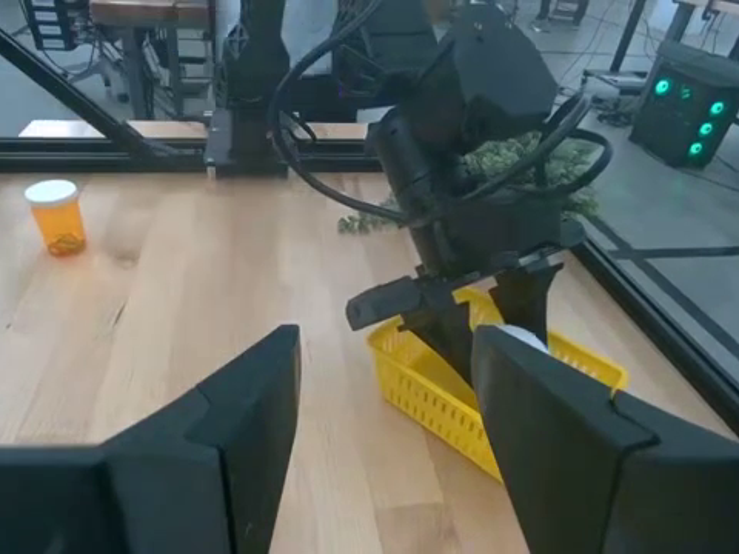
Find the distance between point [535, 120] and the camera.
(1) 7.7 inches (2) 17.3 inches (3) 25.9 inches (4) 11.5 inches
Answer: 4
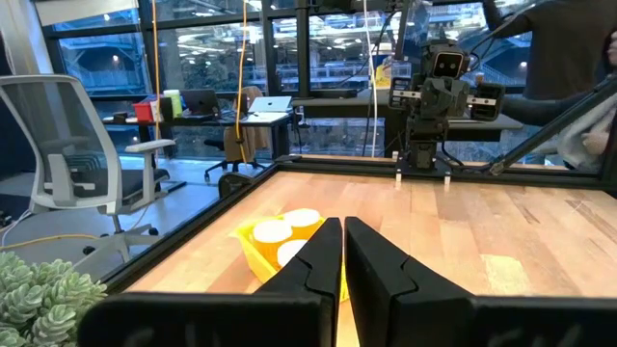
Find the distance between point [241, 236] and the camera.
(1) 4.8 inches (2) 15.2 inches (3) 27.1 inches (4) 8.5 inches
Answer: 2
